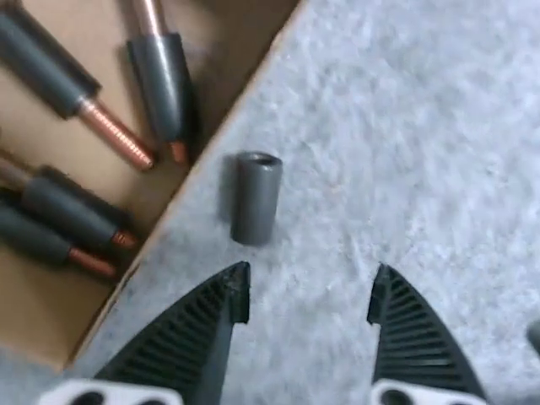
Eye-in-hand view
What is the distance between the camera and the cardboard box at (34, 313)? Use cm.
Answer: 14.2 centimetres
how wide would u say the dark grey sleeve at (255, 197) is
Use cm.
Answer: 1.8 centimetres
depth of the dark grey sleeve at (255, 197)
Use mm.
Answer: 152 millimetres
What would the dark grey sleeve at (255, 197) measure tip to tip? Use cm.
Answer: 3.9 centimetres
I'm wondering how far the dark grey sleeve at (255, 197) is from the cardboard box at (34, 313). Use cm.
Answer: 9.3 centimetres
